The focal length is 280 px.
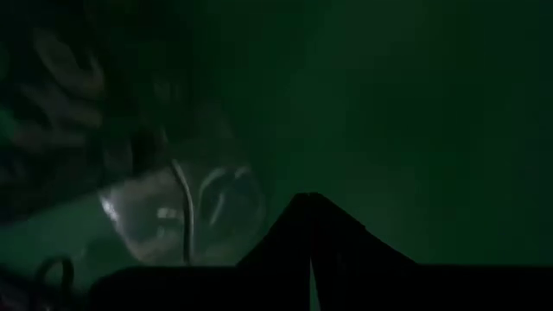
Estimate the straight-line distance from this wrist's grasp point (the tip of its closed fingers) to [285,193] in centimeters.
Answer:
9.6

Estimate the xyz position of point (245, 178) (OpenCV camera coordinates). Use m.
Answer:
(-0.026, 0.016, 0.223)

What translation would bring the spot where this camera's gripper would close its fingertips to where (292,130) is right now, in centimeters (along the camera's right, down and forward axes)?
(0.0, -3.8, 8.6)

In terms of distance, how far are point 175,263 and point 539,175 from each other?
269 millimetres

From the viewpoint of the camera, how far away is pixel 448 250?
17.3 centimetres

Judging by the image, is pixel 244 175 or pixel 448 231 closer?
pixel 448 231

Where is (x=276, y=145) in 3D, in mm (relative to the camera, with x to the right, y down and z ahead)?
(-2, -9, 202)

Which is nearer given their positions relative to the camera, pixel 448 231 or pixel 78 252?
pixel 448 231

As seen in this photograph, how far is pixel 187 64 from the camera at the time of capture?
0.21 metres

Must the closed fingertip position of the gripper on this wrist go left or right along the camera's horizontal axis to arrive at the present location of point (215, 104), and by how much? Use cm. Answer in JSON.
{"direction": "left", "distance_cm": 5.8}

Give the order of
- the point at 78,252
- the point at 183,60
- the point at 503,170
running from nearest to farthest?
the point at 503,170
the point at 183,60
the point at 78,252

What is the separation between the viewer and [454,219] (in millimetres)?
172

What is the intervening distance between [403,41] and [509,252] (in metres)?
0.14

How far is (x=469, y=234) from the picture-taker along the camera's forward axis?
169 millimetres

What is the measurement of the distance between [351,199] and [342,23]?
4.45 inches

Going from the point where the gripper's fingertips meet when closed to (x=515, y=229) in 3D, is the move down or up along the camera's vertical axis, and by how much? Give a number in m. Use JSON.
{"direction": "down", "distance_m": 0.022}

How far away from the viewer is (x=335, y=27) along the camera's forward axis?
17.3 centimetres

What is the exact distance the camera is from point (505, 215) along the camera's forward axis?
162 millimetres

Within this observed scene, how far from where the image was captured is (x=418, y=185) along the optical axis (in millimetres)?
176

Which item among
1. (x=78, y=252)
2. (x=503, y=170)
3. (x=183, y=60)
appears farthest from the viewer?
(x=78, y=252)

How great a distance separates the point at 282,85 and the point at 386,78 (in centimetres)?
6.7

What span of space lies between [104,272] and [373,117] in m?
0.28

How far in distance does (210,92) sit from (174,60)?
0.04m

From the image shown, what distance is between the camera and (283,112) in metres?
0.20

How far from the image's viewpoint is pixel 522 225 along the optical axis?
0.16 meters

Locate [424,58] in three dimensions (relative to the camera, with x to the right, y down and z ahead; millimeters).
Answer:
(86, -59, 163)
